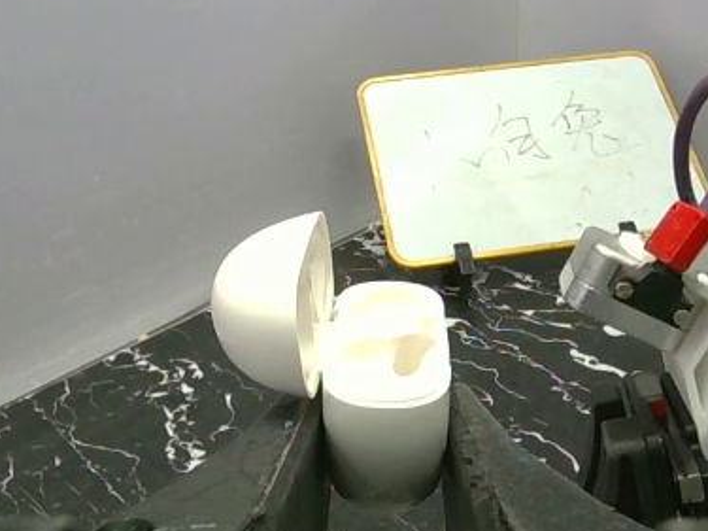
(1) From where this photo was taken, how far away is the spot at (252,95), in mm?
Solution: about 672 mm
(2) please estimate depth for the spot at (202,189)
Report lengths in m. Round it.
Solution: about 0.66 m
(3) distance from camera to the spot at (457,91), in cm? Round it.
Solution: about 71 cm
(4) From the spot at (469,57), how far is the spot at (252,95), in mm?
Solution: about 291 mm
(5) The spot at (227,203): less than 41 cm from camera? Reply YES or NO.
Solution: NO
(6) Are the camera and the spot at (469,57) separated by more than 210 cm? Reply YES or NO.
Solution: NO
